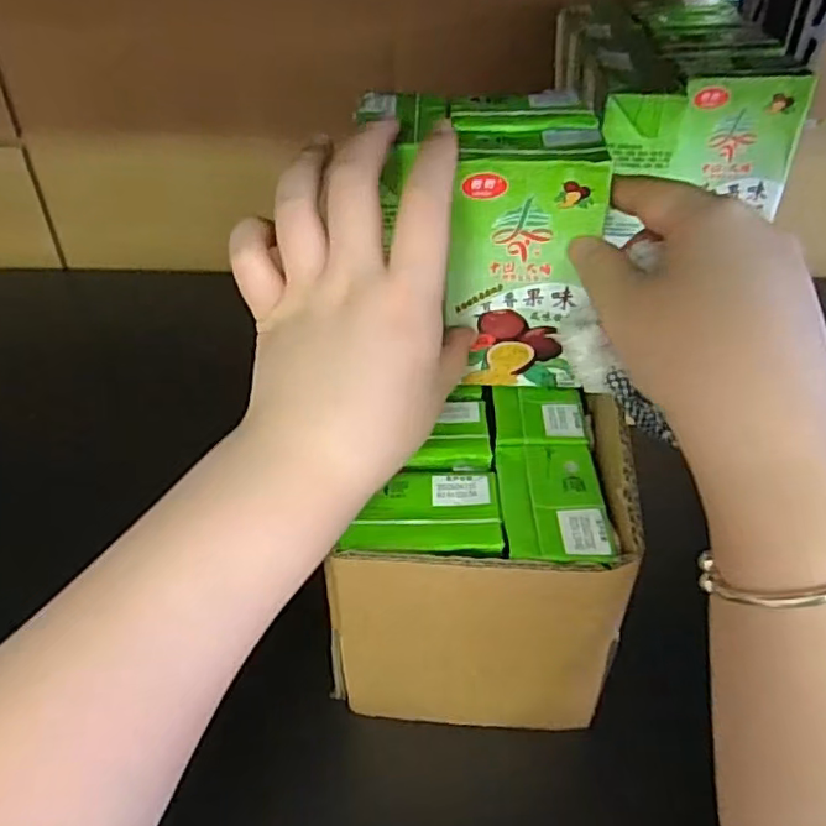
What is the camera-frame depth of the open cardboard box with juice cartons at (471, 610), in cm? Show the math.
Opposite edges: (588, 400), (586, 726)
Actual size parallel to the image plane ≈ 14.8 cm
Size in the image = sqrt((588 - 586)^2 + (726 - 400)^2) = 326 px
Focal length ≈ 710 px
Depth = focal length * actual size / size in the image = 710 * 14.8 / 326 = 32.2 cm
